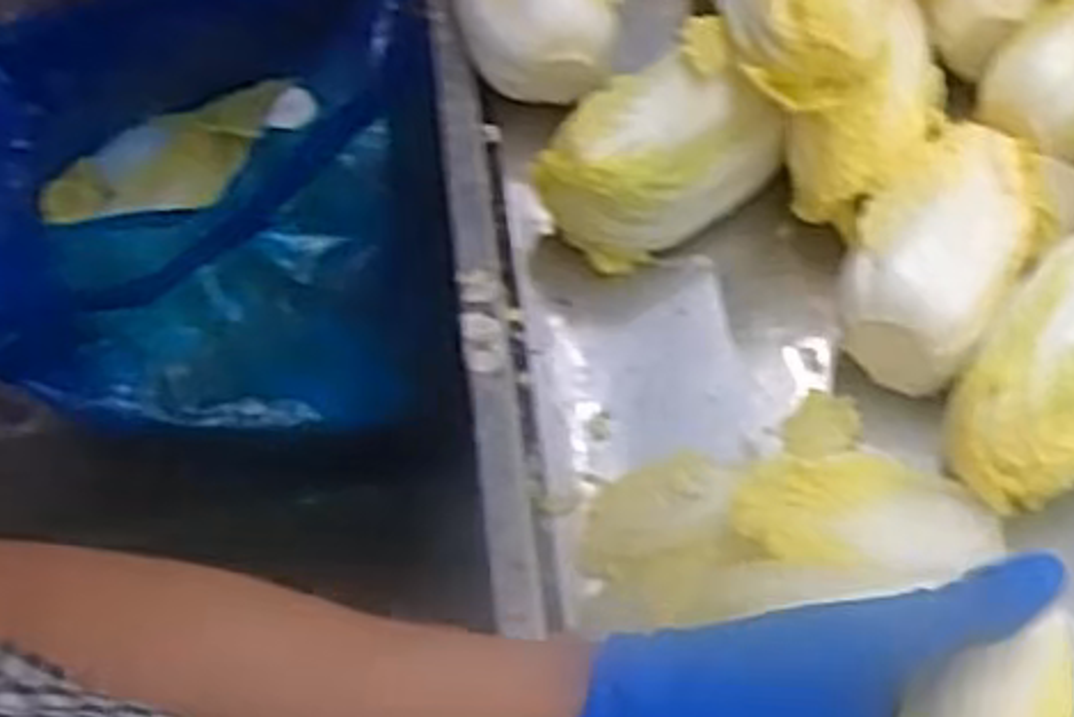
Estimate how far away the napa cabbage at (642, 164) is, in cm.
69.9
